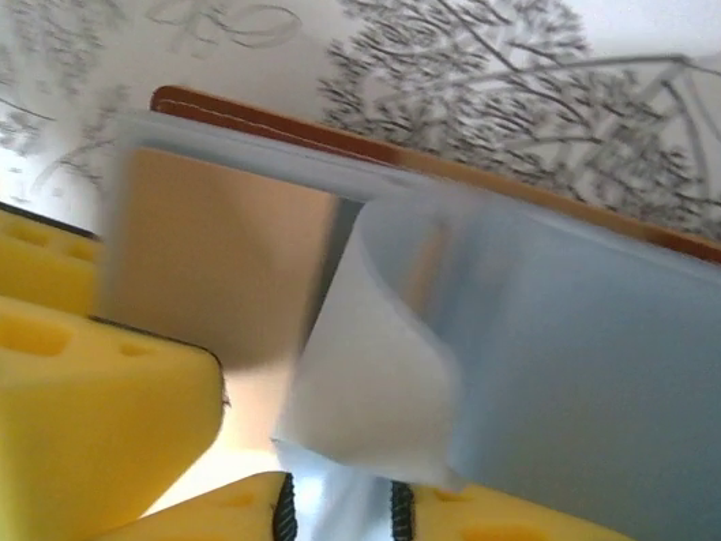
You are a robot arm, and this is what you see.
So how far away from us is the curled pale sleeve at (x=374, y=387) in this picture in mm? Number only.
94
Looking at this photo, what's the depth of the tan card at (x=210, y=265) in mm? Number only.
97
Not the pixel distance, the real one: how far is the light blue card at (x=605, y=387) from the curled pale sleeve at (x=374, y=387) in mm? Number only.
38
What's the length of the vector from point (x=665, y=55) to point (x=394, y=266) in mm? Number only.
51
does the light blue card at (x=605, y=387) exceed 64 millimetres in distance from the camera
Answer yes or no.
yes
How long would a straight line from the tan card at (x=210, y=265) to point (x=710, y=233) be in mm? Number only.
80
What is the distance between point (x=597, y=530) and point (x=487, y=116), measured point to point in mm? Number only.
65
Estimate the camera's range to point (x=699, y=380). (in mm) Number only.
78
